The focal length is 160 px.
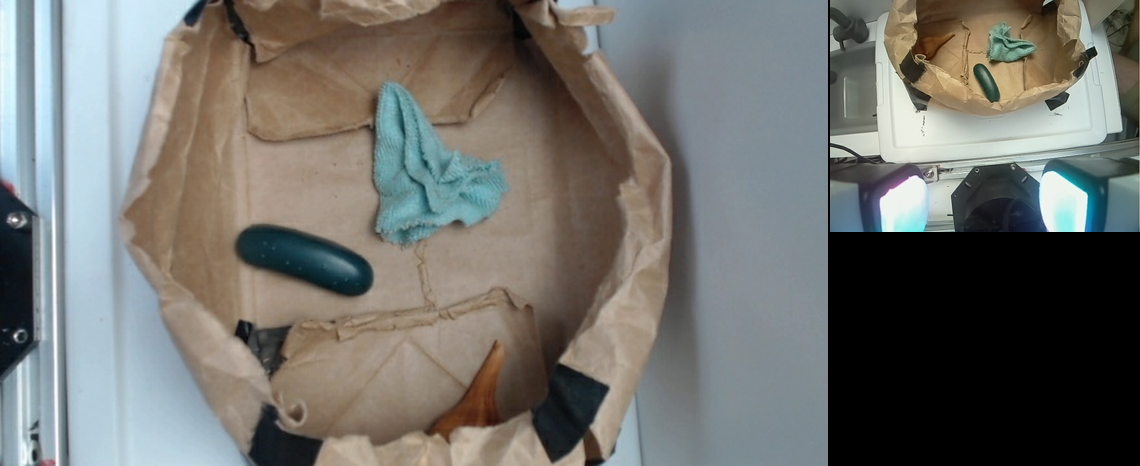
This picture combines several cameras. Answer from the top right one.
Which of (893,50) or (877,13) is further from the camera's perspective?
(877,13)

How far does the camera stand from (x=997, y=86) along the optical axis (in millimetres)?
287

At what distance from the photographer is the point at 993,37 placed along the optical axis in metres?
0.26

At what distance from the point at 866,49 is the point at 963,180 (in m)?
0.33

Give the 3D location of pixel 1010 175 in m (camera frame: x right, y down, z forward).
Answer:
(0.053, 0.092, 0.253)

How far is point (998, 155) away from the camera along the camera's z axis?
0.912 ft

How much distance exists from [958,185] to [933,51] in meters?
0.24

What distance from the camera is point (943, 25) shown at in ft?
0.95

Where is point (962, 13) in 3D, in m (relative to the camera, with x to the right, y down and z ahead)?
(-0.029, -0.197, 0.290)

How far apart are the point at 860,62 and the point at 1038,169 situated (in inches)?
16.80

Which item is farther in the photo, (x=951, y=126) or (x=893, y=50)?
(x=951, y=126)

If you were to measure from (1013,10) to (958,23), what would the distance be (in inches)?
4.15

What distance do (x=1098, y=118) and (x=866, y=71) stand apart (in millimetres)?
483

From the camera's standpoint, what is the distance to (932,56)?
290 millimetres

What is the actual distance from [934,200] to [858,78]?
1.027ft

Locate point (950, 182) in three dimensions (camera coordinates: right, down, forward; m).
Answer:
(-0.047, 0.114, 0.279)

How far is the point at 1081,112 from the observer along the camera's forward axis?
279 millimetres

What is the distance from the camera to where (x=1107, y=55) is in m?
0.28

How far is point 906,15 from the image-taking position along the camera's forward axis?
18.8 centimetres

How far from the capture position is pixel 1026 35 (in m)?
0.29
